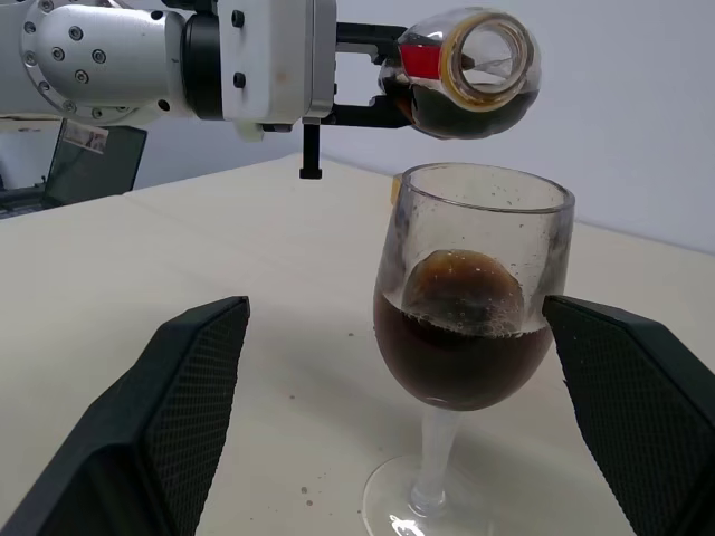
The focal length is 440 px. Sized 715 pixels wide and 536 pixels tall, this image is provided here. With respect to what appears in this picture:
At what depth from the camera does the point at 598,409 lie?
81mm

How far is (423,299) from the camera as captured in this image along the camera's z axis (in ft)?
0.49

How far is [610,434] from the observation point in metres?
0.08

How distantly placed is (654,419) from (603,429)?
0.01 metres

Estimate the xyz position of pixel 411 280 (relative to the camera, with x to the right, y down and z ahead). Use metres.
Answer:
(0.020, 0.004, 0.152)

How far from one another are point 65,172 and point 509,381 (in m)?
1.03

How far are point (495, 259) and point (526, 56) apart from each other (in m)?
0.08

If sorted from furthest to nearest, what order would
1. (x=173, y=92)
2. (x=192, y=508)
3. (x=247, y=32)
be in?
1. (x=173, y=92)
2. (x=247, y=32)
3. (x=192, y=508)

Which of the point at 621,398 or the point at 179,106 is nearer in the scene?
the point at 621,398

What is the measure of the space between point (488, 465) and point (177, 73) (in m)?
0.26

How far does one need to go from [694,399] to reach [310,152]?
0.21m

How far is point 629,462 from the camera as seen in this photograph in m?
0.07

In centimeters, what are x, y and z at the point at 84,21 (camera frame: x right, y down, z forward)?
(-11.9, -11.1, 19.2)

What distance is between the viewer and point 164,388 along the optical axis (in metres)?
0.06

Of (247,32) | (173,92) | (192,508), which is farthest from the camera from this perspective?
(173,92)

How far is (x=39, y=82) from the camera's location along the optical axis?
19.9cm

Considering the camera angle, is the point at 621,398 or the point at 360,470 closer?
the point at 621,398

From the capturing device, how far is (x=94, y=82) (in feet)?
0.66

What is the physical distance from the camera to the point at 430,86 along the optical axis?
0.557 ft

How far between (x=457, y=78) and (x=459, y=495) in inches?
8.01

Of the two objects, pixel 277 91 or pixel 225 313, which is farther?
pixel 277 91

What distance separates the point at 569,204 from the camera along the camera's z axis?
0.463 feet

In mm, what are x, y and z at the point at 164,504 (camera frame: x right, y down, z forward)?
(-26, 32, 60)
